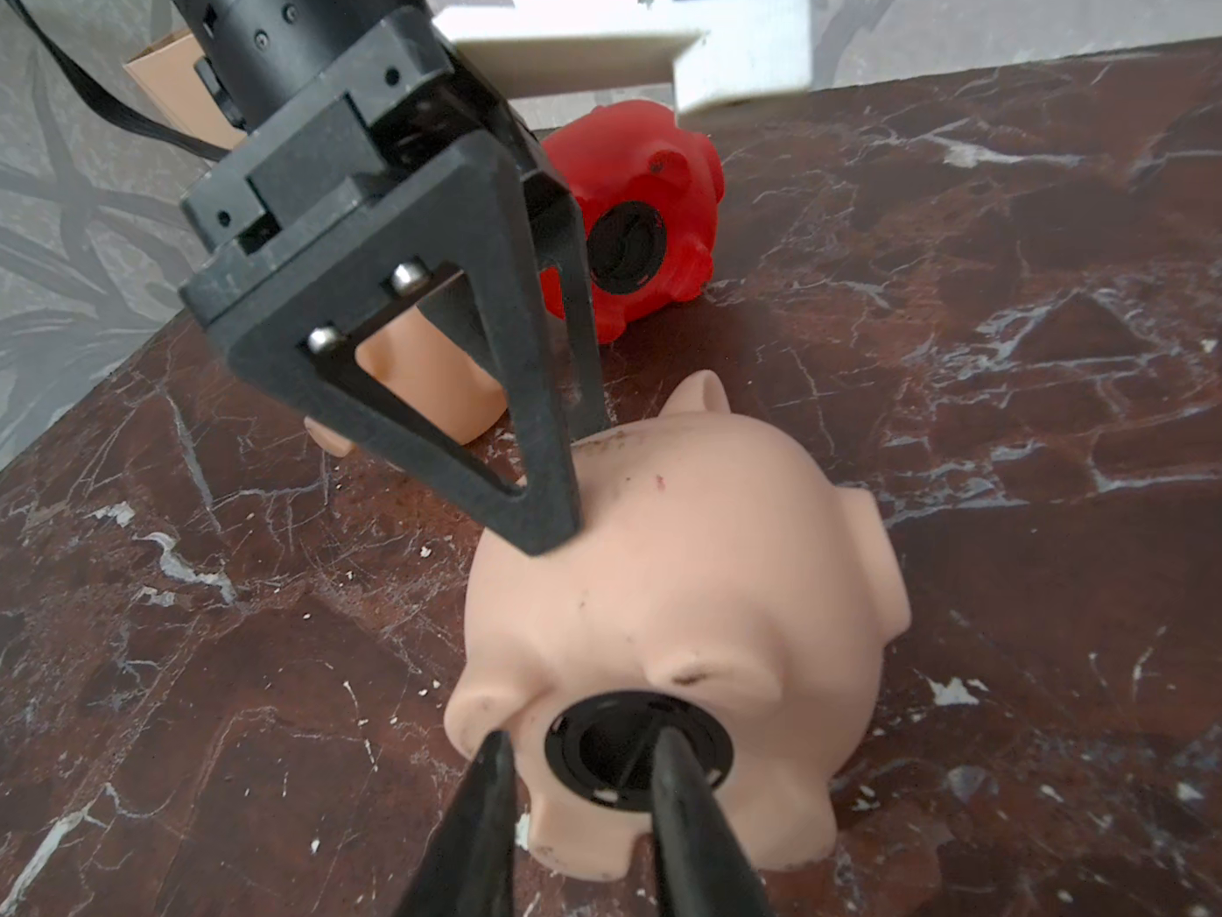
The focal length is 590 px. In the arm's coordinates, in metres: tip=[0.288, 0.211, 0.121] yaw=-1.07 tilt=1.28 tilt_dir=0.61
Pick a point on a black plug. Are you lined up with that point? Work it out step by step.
Black plug: at (601, 750)
Spot straight below the gripper: (715, 896)
Error right in the image ≈ -0.008 m
Error up in the image ≈ 0.012 m
Image right, in the arm's axes = (cos(yaw), sin(yaw)) = (cos(-1.07), sin(-1.07)) = (0.480, -0.877)
Image up, in the arm's axes = (-sin(yaw), cos(yaw)) = (0.877, 0.480)
Move = error right × image right + error up × image up = -0.008 × (0.480, -0.877) + 0.012 × (0.877, 0.480) = (0.007, 0.013) m
Goal = tip + move = (0.288, 0.211) + (0.007, 0.013) = (0.295, 0.224) m
Length of the move = √(0.007² + 0.013²) = 0.015 m
Lined up (within 0.02 m)? 0.015 < 0.02, so yes
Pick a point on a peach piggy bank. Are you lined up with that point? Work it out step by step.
Peach piggy bank: at (684, 581)
Spot straight below the gripper: (715, 896)
Error right in the image ≈ 0.018 m (as if seen from straight overhead; perspective puts the point's pixel left of the landing spot)
Error up in the image ≈ 0.033 m
Image right, in the arm's axes = (cos(yaw), sin(yaw)) = (cos(-1.07), sin(-1.07)) = (0.480, -0.877)
Image up, in the arm's axes = (-sin(yaw), cos(yaw)) = (0.877, 0.480)
Move = error right × image right + error up × image up = 0.018 × (0.480, -0.877) + 0.033 × (0.877, 0.480) = (0.038, 0.000) m
Goal = tip + move = (0.288, 0.211) + (0.038, 0.000) = (0.326, 0.211) m
Length of the move = √(0.038² + 0.000²) = 0.038 m
Lined up (within 0.02 m)? 0.038 ≥ 0.02, so no
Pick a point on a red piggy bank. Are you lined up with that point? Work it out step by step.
Red piggy bank: at (630, 160)
Spot straight below the gripper: (715, 896)
Error right in the image ≈ 0.018 m (as if seen from straight overhead; perspective puts the point's pixel left of the landing spot)
Error up in the image ≈ 0.242 m
Image right, in the arm's axes = (cos(yaw), sin(yaw)) = (cos(-1.07), sin(-1.07)) = (0.480, -0.877)
Image up, in the arm's axes = (-sin(yaw), cos(yaw)) = (0.877, 0.480)
Move = error right × image right + error up × image up = 0.018 × (0.480, -0.877) + 0.242 × (0.877, 0.480) = (0.221, 0.100) m
Goal = tip + move = (0.288, 0.211) + (0.221, 0.100) = (0.509, 0.311) m
Length of the move = √(0.221² + 0.100²) = 0.243 m
Lined up (within 0.02 m)? 0.243 ≥ 0.02, so no
